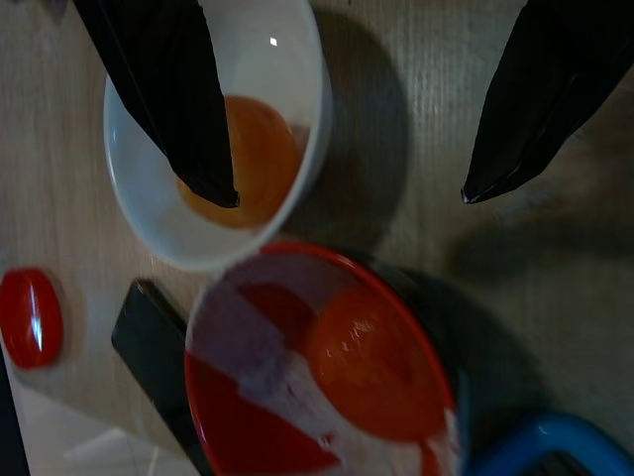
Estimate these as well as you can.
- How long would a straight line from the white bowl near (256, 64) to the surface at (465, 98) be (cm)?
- roughly 10.5cm
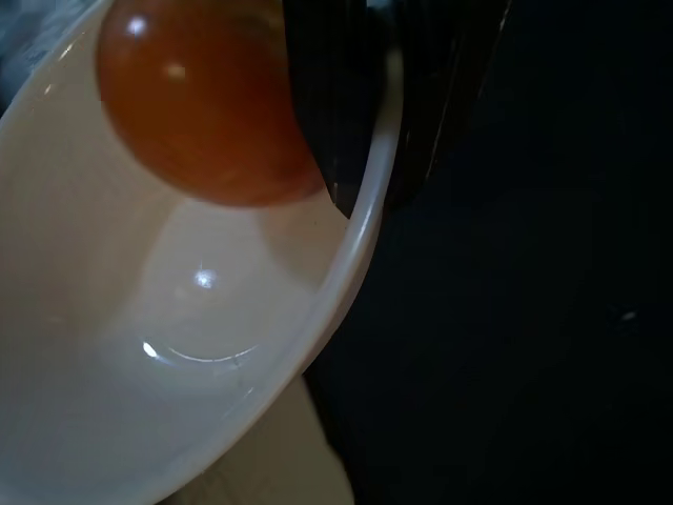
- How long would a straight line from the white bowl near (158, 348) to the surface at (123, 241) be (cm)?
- roughly 4.4cm
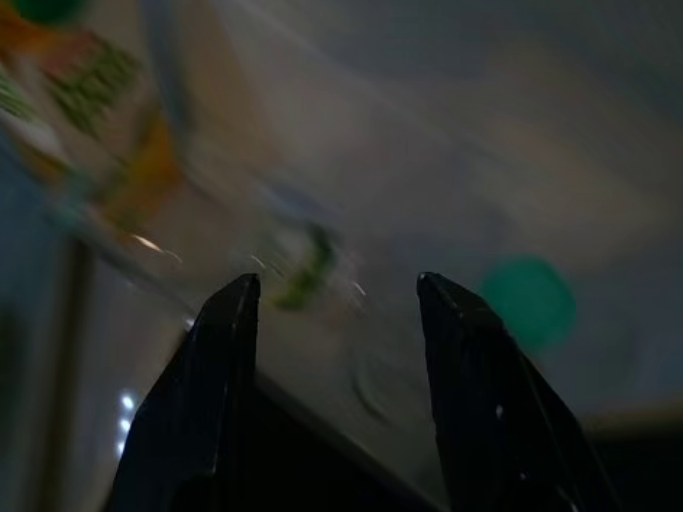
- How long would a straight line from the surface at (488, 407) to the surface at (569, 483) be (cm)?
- roughly 1.3cm
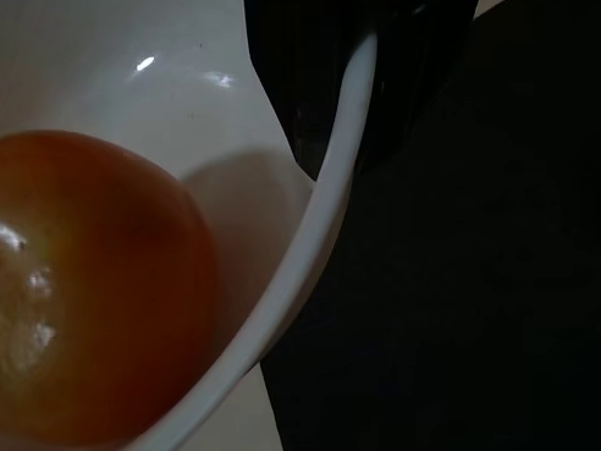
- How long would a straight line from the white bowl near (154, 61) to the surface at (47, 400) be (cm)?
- roughly 10.7cm
